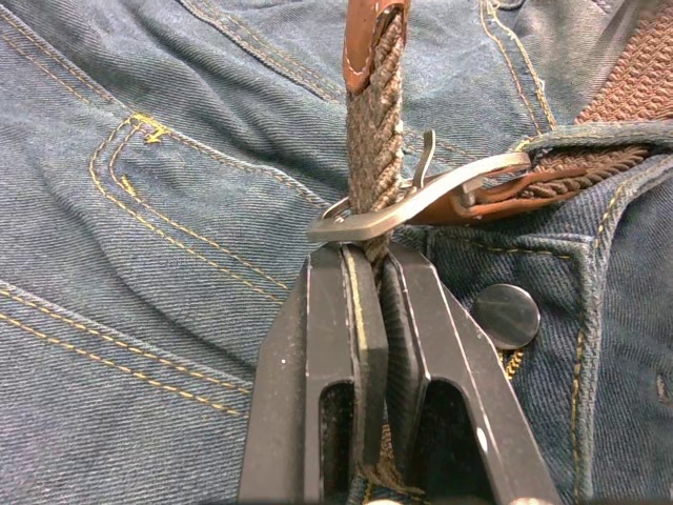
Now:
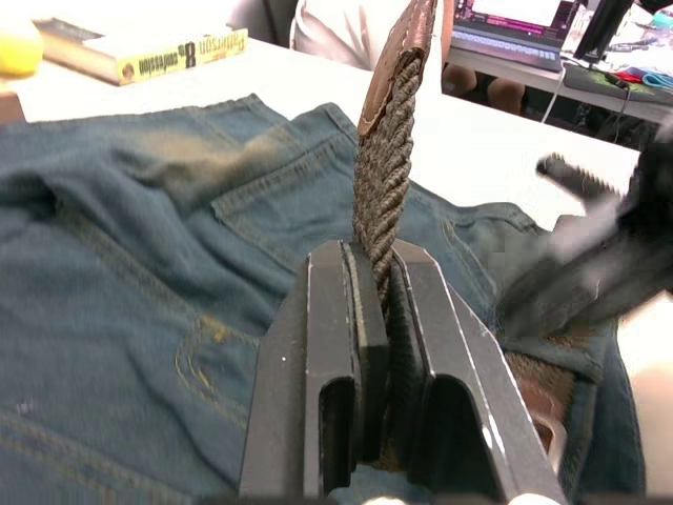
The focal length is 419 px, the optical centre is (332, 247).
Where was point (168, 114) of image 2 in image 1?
out of view
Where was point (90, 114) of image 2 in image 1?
out of view
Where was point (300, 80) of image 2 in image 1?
out of view
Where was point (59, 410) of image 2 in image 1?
out of view
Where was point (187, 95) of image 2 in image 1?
out of view
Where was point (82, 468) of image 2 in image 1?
out of view
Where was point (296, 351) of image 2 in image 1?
on the gripper
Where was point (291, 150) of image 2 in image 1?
out of view
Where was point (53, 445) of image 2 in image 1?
out of view
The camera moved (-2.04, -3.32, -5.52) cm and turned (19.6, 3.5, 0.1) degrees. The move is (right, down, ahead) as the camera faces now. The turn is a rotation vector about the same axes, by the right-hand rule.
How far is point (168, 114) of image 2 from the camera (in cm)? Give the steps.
Same point in image 1: out of view, so can't triangulate
Estimated depth: about 41.7 cm
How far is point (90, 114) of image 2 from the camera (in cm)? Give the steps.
Same point in image 1: out of view, so can't triangulate
Estimated depth: about 43.5 cm
